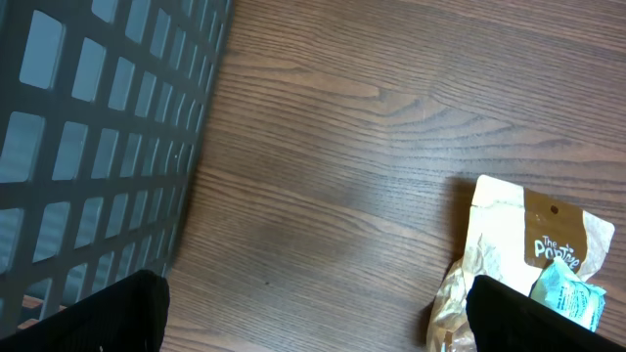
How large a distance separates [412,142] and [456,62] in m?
0.088

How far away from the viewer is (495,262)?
0.255 meters

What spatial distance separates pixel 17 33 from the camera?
0.344ft

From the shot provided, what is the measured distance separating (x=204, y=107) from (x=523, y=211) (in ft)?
0.967

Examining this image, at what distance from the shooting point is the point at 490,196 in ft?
0.859

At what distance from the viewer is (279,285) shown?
32.0 centimetres

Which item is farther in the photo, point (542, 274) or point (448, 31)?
point (448, 31)

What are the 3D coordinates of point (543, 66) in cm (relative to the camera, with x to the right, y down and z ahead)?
(21.8, -10.5, 29.9)

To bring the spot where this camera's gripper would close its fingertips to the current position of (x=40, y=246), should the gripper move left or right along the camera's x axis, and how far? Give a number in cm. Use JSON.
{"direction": "left", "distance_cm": 11.6}

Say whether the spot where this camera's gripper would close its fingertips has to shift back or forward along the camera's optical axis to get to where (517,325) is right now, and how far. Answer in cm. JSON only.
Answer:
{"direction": "back", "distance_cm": 2.2}

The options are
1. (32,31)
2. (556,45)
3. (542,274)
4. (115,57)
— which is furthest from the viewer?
(556,45)

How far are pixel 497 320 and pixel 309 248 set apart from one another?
0.245 meters

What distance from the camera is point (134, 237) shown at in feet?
0.704

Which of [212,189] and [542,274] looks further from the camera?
[212,189]

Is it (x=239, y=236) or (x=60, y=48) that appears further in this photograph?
(x=239, y=236)

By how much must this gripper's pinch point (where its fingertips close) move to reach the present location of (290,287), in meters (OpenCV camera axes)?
(-0.022, 0.078, 0.224)

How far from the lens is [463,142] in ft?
1.001

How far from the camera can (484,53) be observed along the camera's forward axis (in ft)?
0.992

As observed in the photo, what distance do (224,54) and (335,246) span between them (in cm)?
22.4

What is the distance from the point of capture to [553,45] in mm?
298

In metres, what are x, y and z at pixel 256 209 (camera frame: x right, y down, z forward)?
(-0.057, 0.033, 0.320)

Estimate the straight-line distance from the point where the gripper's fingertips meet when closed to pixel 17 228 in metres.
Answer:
0.117

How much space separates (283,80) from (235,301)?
229mm

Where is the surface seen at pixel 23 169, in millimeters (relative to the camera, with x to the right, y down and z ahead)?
(-109, -3, 118)

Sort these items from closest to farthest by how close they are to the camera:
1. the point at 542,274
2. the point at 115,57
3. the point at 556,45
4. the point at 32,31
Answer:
1. the point at 32,31
2. the point at 115,57
3. the point at 542,274
4. the point at 556,45

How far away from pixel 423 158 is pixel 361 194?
0.069m

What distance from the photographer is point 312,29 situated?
31.4 centimetres
